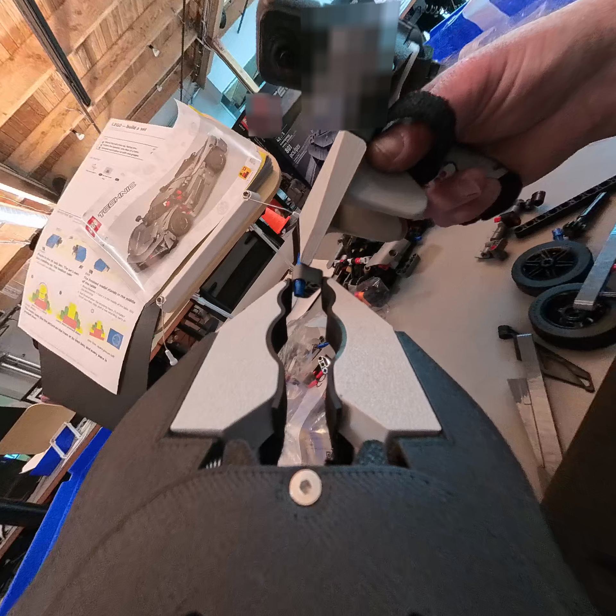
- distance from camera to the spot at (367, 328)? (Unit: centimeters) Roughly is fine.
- Around 10 cm.
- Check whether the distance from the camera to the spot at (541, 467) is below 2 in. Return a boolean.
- False
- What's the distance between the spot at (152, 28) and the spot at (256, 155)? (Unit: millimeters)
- It comes to 6556 mm.
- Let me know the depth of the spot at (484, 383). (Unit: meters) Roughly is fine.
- The spot at (484, 383) sits about 0.18 m away.
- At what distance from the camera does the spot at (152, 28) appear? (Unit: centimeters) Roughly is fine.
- About 437 cm.
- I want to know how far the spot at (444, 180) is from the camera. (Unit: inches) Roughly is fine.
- 6 in from the camera.
